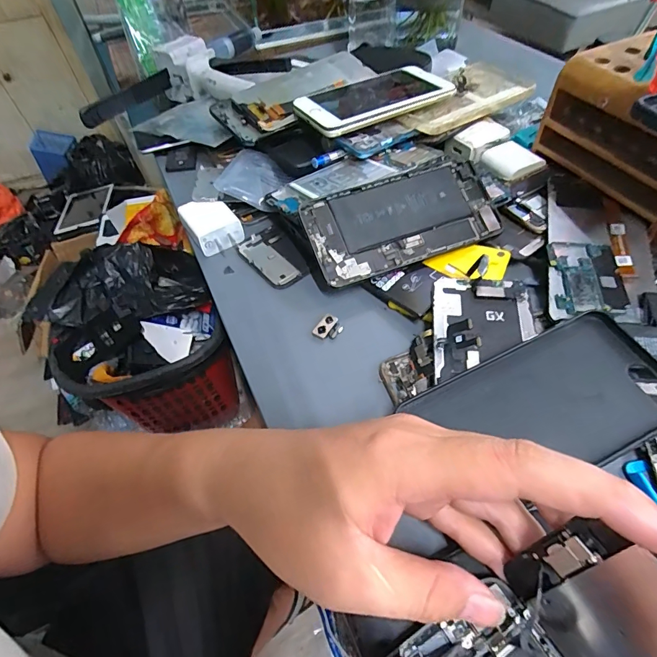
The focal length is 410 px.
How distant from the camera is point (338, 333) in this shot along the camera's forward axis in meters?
0.30

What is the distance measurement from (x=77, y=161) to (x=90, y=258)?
934mm

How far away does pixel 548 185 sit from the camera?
1.139ft

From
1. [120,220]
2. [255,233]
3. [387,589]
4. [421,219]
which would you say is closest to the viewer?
[387,589]

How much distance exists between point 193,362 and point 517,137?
0.60 m

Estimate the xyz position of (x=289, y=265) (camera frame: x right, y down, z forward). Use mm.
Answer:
(-33, -53, 345)

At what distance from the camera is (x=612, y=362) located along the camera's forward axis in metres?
0.25

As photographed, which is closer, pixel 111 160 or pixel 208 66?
pixel 208 66

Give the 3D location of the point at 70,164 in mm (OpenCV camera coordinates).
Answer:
(-972, -617, 1535)

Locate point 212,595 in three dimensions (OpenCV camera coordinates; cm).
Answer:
(-11.2, 25.9, 39.6)

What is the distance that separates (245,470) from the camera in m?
0.19

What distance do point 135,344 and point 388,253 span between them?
0.61m

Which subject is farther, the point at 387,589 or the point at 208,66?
the point at 208,66

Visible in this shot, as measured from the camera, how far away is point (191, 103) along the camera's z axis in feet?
1.56

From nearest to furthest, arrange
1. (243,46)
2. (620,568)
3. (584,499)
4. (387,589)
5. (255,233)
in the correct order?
(584,499)
(387,589)
(620,568)
(255,233)
(243,46)

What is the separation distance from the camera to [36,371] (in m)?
1.12

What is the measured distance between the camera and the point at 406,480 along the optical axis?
15.4 cm

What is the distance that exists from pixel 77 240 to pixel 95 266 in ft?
1.66

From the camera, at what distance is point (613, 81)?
29.9 centimetres

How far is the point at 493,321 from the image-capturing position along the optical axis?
11.08 inches

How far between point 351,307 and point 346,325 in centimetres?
1.9

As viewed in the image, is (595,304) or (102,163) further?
(102,163)

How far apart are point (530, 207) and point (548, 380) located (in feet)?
0.57
